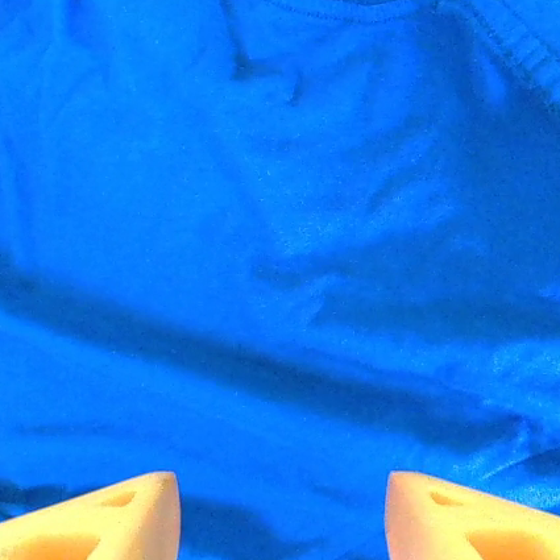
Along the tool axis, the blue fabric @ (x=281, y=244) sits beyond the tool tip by 14 cm.
